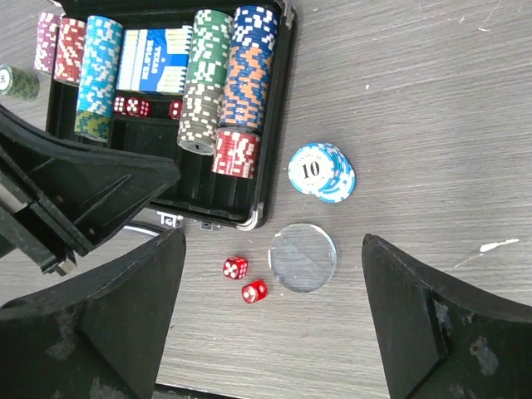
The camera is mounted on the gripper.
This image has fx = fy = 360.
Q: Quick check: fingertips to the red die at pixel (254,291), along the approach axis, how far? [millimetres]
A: 66 millimetres
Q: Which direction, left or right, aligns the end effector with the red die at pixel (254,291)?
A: Left
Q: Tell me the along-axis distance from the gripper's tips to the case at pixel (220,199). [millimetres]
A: 140 millimetres
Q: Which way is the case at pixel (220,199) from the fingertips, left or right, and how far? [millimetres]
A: Left: 53 millimetres
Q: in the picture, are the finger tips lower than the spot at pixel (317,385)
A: No
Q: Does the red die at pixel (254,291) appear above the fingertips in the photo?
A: No
